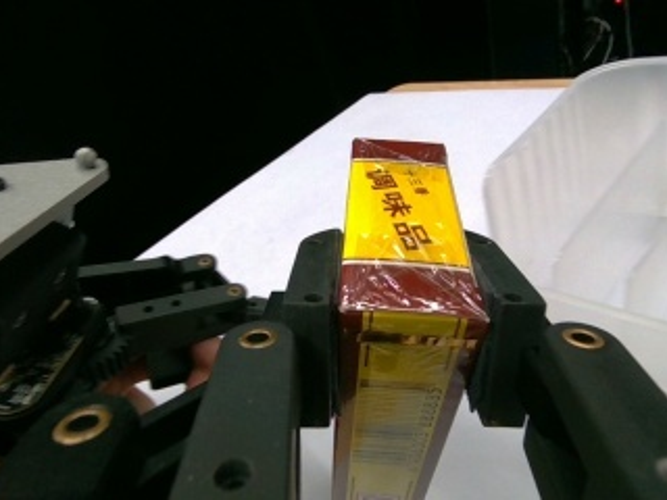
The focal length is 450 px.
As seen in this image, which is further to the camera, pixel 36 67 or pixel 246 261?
pixel 36 67

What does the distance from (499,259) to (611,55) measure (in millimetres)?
1985

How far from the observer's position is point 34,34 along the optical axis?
864 millimetres

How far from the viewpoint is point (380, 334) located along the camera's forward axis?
76 millimetres

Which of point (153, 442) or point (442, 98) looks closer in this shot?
point (153, 442)

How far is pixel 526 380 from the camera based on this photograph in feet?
0.24

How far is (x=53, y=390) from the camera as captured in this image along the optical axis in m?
0.14

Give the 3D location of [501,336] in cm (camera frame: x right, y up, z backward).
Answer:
(2.8, -1.4, -7.4)

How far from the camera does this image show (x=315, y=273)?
0.09m

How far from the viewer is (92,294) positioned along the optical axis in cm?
17.4

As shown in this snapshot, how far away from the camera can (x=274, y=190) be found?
0.49 m

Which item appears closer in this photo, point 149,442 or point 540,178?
point 149,442

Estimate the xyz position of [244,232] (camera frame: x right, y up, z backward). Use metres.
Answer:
(-0.083, 0.017, -0.433)

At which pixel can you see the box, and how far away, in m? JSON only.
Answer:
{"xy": [403, 282], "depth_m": 0.078}

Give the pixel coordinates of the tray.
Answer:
(663, 228)

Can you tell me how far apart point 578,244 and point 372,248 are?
0.15 meters

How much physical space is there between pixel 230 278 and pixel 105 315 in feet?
0.70

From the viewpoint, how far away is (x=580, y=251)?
0.19 meters

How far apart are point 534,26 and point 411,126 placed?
1225 millimetres
